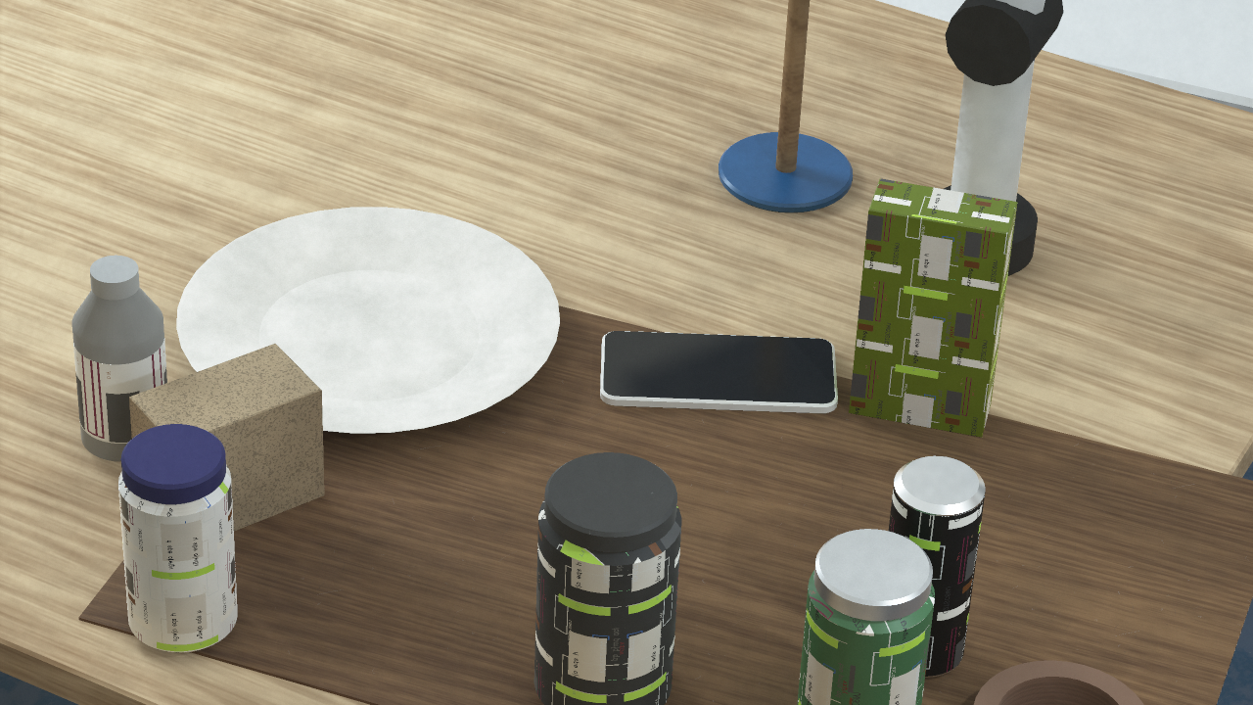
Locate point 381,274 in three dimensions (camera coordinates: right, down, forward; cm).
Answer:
(-16.9, -5.4, 225.4)

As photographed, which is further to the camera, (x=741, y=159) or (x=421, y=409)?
(x=741, y=159)

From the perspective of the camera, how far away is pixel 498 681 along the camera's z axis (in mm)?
1935

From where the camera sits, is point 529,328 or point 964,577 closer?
point 964,577

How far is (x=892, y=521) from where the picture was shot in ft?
6.232

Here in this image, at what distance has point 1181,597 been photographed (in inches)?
79.44

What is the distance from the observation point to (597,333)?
2.215m

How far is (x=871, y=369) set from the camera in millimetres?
2128

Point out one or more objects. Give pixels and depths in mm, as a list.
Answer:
- plate (378, 313): 2217 mm
- can (949, 540): 1882 mm

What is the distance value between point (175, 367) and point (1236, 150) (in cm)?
81.4

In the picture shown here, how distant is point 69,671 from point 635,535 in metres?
0.365

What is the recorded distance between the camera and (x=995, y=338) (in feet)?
6.859

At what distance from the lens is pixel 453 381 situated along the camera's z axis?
2157 mm

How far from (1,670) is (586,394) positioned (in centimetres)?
43.3

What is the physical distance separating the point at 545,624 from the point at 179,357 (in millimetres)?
424

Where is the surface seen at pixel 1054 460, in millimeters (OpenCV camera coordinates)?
(279, 70, 2122)

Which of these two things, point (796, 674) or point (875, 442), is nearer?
point (796, 674)

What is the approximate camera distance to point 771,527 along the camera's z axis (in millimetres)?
2058
